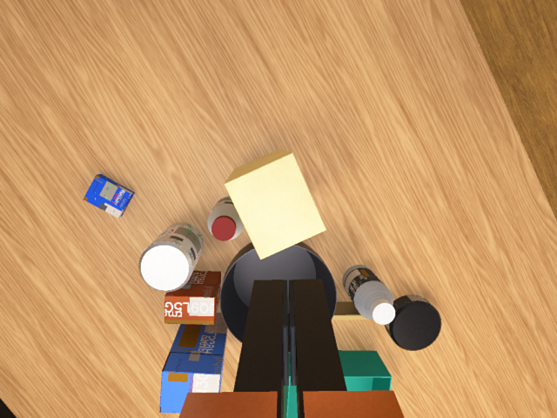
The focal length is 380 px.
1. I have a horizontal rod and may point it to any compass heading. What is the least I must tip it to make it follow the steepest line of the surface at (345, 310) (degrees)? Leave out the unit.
90
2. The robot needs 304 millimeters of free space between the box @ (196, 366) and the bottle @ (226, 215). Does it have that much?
no
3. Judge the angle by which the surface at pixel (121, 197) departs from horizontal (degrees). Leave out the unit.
0
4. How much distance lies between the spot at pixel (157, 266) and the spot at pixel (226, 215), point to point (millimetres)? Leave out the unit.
105
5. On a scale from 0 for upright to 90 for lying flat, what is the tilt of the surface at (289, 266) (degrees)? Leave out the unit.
90
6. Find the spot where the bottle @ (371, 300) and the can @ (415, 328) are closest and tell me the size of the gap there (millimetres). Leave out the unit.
41
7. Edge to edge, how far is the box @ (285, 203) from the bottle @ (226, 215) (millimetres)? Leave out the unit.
10
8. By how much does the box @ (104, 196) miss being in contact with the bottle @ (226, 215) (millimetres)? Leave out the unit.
120
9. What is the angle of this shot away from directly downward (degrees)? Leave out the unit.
11
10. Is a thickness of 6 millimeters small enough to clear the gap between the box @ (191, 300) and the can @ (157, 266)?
yes
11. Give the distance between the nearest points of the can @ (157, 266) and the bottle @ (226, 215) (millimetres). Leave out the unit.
30
